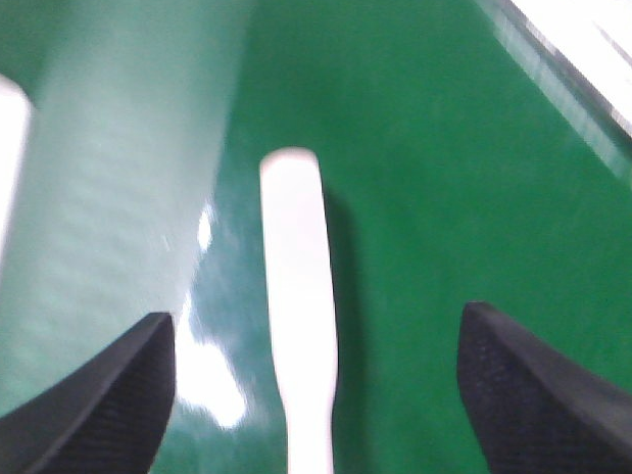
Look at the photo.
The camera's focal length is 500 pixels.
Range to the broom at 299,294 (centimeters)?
29 centimeters.
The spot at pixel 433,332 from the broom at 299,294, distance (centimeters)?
Somewhere around 10 centimeters.
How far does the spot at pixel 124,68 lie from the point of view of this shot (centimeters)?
Around 41 centimeters.
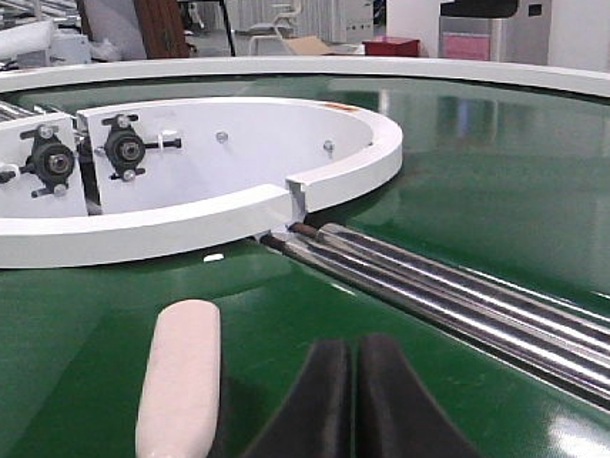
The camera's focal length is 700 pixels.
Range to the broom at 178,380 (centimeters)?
35 centimeters.
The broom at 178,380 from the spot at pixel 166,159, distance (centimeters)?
Somewhere around 83 centimeters.
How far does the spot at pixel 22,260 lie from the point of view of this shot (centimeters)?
Around 62 centimeters.
